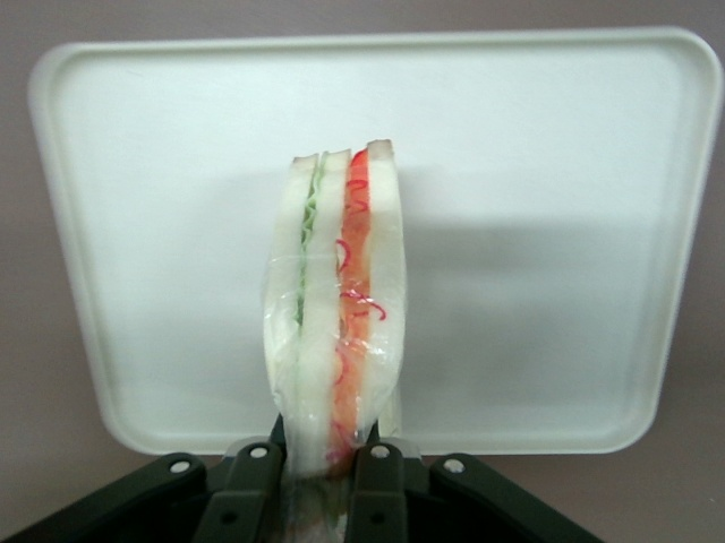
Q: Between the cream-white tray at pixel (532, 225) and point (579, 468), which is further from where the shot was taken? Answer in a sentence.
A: Checking point (579, 468) against the cream-white tray at pixel (532, 225), the farther from the camera turns out to be point (579, 468).
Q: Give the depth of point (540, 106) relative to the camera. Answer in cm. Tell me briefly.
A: The distance from the camera to point (540, 106) is 24.9 centimeters.
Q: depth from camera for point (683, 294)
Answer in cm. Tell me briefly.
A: The depth at point (683, 294) is 28.0 centimeters.
